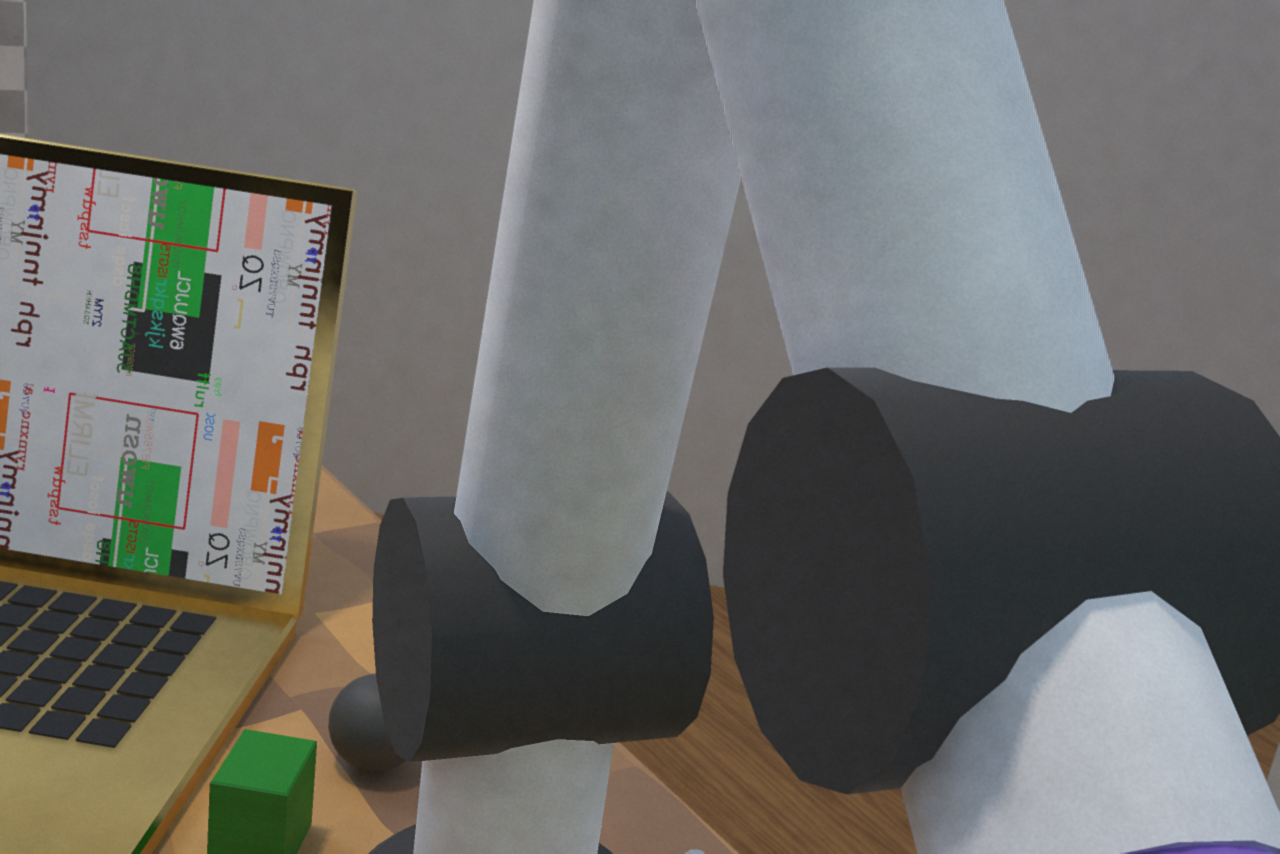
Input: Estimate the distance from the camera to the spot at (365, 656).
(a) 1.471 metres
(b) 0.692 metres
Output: b
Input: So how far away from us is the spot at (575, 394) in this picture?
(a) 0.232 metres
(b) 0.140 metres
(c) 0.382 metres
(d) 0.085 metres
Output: c
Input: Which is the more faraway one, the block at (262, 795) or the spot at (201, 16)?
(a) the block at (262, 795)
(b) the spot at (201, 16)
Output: b
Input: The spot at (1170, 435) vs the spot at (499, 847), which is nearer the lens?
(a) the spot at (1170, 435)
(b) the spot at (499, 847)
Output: a
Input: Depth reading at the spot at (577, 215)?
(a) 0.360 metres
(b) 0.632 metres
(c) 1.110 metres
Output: a
